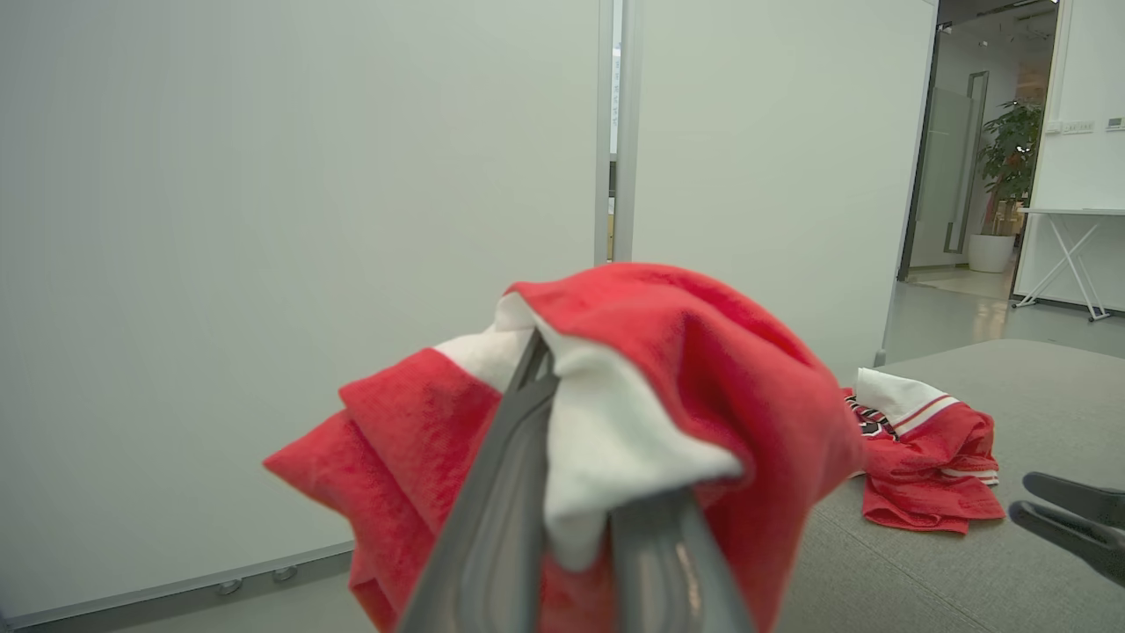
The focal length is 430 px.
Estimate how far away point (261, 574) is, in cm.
74.3
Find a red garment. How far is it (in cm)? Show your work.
Location: (932, 464)
Endpoints: (926, 385), (935, 530)
Size in the image = √((935 - 926)² + (530 - 385)²) = 145 px
Physical size ≈ 14.6 cm
Distance from the camera = focal length × physical size / size in the image = 430 × 14.6 / 145 = 43.3 cm
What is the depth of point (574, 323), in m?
0.080
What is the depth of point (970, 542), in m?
0.382
